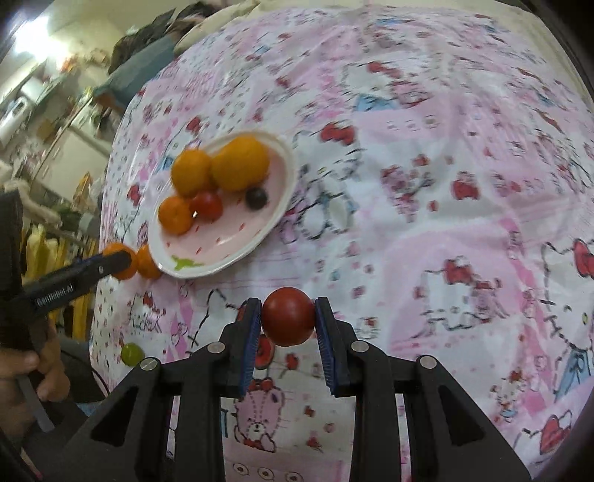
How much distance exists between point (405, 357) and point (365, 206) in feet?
0.393

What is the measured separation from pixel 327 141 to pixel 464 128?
150mm

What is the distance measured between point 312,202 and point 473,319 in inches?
6.53

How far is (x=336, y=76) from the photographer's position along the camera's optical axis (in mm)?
264

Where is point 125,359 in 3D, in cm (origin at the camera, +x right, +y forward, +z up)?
(-18.6, 19.0, -13.0)

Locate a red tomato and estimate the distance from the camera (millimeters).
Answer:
(288,315), 108 millimeters

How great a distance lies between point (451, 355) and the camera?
112 mm

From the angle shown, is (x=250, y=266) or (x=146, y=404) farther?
(x=250, y=266)

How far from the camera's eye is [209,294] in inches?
8.44

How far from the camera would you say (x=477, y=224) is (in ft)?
0.454

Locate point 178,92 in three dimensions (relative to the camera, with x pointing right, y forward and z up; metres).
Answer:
(-0.255, 0.402, 0.363)

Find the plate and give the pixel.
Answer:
(275, 219)

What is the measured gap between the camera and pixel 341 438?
0.104m

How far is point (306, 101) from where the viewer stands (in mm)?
259

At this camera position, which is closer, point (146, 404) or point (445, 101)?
point (146, 404)

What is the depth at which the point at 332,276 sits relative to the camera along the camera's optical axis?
0.170 meters

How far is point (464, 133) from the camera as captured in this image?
0.156 m

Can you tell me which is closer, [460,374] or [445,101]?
[460,374]

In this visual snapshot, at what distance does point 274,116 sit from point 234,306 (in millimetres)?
242
